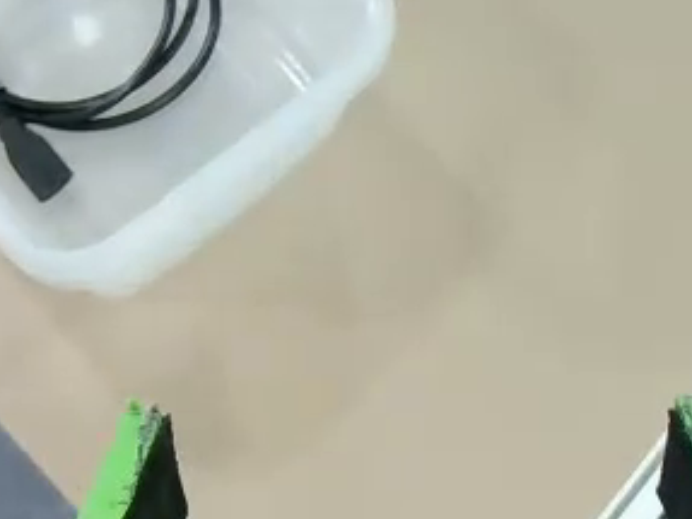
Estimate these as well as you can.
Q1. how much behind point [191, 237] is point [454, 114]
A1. About 90 mm

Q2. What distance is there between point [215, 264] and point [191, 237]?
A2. About 53 mm

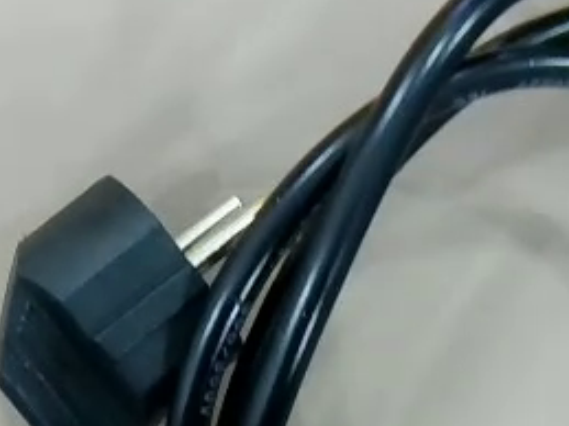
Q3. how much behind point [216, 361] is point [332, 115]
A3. About 34 mm

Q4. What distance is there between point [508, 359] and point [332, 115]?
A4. About 61 mm

